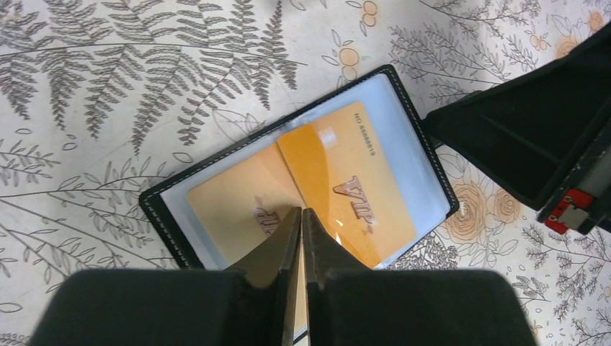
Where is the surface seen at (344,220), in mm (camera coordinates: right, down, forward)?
(20, 23, 163)

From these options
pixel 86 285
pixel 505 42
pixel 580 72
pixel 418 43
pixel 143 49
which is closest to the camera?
pixel 86 285

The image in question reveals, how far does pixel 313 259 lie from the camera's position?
8.5 centimetres

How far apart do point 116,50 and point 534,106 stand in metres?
0.192

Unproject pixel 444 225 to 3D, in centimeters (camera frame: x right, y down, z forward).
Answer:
(9.0, 3.2, 20.1)

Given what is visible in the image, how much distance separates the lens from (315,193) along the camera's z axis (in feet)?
0.518

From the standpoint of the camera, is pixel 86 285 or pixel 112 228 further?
pixel 112 228

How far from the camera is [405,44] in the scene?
198 mm

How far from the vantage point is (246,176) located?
14.8 cm

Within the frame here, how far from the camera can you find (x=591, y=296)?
0.822 ft

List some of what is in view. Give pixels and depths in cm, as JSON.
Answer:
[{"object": "black card holder", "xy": [162, 224], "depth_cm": 13.6}, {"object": "brighter orange credit card", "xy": [353, 174], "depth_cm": 16.6}]

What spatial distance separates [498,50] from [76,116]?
26.8 centimetres

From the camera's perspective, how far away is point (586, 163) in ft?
0.369

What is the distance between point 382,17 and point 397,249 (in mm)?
142

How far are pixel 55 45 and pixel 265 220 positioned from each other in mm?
119

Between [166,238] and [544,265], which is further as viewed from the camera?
[544,265]

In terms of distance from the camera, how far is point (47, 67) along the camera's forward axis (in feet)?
0.430

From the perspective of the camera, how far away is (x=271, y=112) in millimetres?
165
